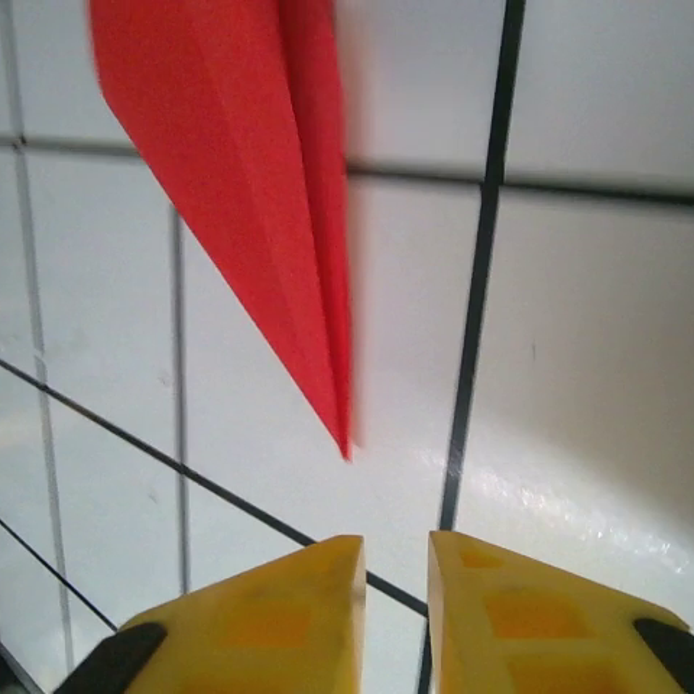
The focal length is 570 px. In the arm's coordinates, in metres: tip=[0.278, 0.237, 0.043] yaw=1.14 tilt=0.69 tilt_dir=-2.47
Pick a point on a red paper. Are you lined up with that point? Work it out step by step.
Red paper: at (224, 90)
Spot straight below the gripper: (492, 490)
Gap right in the image: about -0.063 m
Gap up in the image: about 0.089 m
Image right, in the arm's axes = (cos(yaw), sin(yaw)) = (cos(1.14), sin(1.14)) = (0.418, 0.909)
Image up, in the arm's axes = (-sin(yaw), cos(yaw)) = (-0.909, 0.418)
Move = gap right * image right + gap up * image up = -0.063 * (0.418, 0.909) + 0.089 * (-0.909, 0.418) = (-0.107, -0.020) m
New position = tip + move = (0.278, 0.237) + (-0.107, -0.020) = (0.171, 0.217) m
Length of the move = sqrt((-0.107)^2 + (-0.020)^2) = 0.109 m
Lined up (within 0.02 m)? 0.109 >= 0.02, so no
